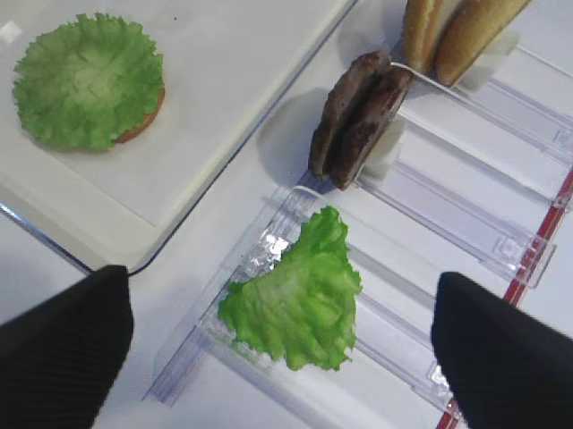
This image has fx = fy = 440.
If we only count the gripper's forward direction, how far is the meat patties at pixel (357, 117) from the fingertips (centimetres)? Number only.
15.5

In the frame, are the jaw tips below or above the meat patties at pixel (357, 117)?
below

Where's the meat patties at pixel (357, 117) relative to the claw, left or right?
right

